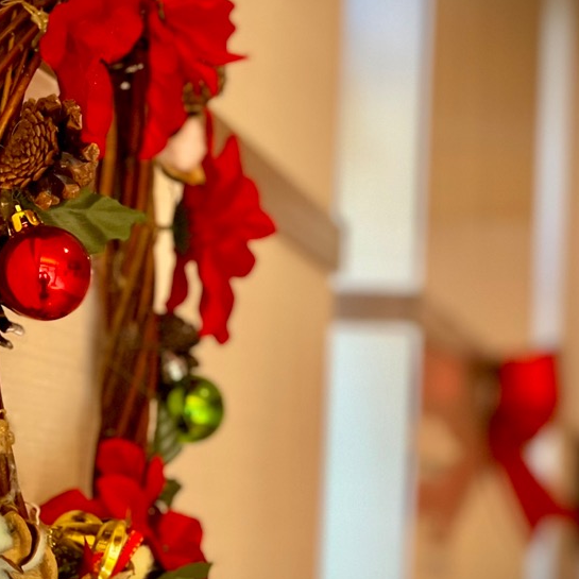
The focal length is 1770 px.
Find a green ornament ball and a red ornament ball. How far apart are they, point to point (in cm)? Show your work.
Green ornament ball: pixel (196, 408), depth: about 85.7 cm
Red ornament ball: pixel (43, 272), depth: about 68.8 cm
Offset across the image: about 8.4 cm
Depth offset = 85.7 - 68.8 = 16.9 cm
Total distance = sqrt(offset across the image^2 + depth offset^2) = sqrt(8.4^2 + 16.9^2) = 18.9 cm
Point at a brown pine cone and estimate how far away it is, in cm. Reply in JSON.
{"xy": [49, 153], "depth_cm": 69.2}
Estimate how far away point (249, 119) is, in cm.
111.8
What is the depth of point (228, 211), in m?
0.820
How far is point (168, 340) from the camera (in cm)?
85.7
